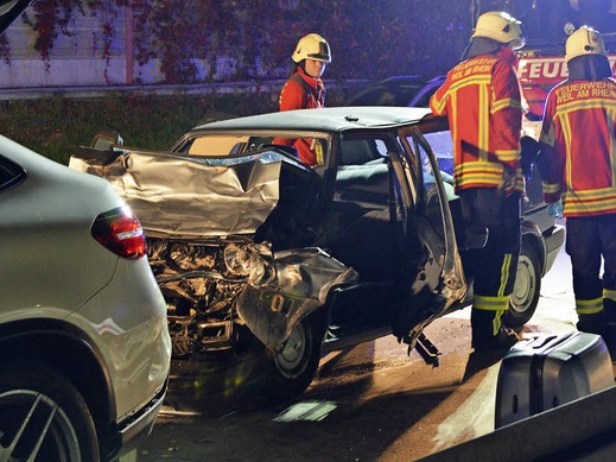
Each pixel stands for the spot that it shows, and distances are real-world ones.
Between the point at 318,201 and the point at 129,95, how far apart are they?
17219 mm

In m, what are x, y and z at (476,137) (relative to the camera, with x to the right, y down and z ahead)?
(0.96, -0.53, 11.39)

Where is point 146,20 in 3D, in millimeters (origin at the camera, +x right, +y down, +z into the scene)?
(-2253, -2933, 27899)

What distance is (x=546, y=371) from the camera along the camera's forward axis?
7.66 metres

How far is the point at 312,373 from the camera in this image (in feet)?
32.3

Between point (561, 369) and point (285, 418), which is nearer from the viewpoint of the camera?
point (561, 369)

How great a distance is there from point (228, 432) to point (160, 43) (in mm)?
18933

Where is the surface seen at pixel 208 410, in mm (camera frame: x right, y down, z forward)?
(-478, 859, 9579)

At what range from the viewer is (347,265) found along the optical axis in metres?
10.1

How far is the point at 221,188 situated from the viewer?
9.57 m

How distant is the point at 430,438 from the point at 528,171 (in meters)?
3.34

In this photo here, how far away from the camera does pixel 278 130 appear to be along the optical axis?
10.8 metres

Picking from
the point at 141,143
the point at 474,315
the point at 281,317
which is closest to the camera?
the point at 281,317

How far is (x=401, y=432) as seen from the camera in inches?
376

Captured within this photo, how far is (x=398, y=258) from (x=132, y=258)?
3536 millimetres

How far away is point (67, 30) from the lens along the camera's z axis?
2647cm

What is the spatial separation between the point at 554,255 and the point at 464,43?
75.2 ft

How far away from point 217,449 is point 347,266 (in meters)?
1.19

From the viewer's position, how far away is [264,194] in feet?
31.1

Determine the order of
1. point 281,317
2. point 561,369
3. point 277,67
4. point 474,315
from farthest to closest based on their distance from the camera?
1. point 277,67
2. point 474,315
3. point 281,317
4. point 561,369

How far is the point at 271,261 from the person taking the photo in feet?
30.6

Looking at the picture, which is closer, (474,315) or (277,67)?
(474,315)

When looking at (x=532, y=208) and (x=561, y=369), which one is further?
(x=532, y=208)
